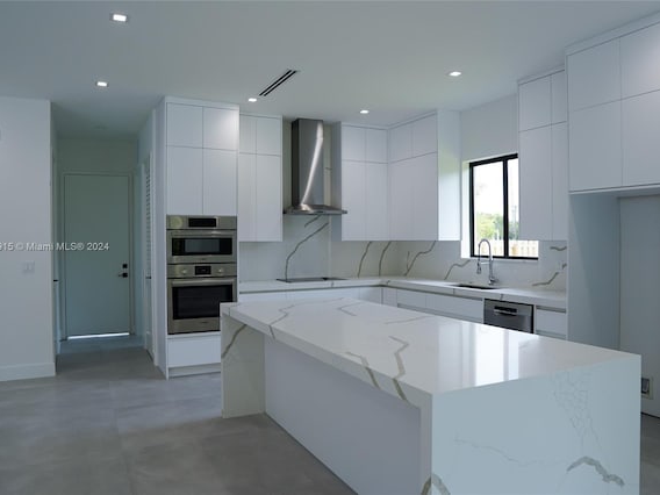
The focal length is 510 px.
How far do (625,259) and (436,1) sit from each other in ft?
8.17

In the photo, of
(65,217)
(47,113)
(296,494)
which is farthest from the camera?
(65,217)

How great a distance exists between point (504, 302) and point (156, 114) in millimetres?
3895

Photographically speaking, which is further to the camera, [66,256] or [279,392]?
[66,256]

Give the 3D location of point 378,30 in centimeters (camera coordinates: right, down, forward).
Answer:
(32, -145, 344)

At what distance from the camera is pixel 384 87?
477 centimetres

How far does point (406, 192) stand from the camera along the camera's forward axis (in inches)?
243

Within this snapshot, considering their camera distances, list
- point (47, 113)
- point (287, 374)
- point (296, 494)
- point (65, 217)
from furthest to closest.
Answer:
point (65, 217), point (47, 113), point (287, 374), point (296, 494)

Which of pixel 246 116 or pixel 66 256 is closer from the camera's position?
pixel 246 116

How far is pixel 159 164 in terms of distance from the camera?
208 inches

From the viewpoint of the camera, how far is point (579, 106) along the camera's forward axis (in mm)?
3681

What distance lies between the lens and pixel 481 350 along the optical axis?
6.60 ft

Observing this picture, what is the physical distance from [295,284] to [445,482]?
4232mm

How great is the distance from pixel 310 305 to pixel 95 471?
161cm

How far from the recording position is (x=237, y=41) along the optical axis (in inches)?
142

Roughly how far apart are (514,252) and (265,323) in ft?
10.7

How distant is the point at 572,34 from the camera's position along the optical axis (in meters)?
3.52

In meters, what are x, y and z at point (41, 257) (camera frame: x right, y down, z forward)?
(-2.87, 0.10, 5.11)

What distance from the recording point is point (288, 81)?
4568 mm

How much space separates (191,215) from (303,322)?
9.11 ft

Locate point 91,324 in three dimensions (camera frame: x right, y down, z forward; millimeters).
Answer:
(-3329, 1077, 7164)

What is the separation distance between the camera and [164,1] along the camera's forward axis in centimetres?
301
